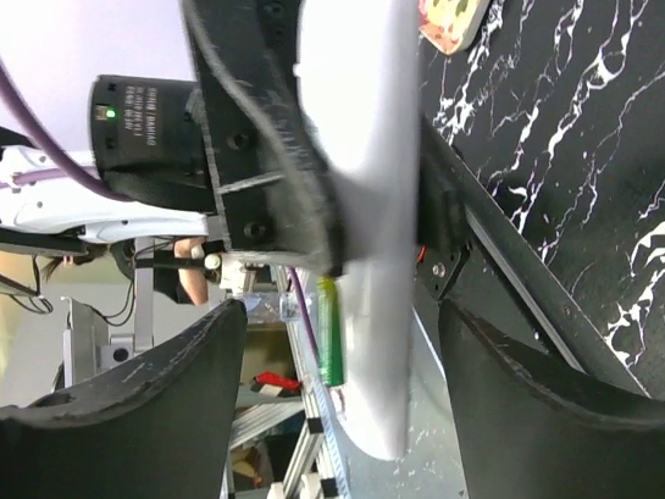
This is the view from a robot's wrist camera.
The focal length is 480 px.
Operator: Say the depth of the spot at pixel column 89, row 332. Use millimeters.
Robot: 732
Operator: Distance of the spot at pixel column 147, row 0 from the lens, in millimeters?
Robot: 677
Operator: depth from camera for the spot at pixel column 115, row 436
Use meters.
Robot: 0.063
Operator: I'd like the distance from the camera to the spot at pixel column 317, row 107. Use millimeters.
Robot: 107
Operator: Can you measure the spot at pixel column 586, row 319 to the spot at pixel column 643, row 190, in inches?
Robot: 3.6
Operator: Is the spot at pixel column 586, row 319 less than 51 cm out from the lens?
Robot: Yes.
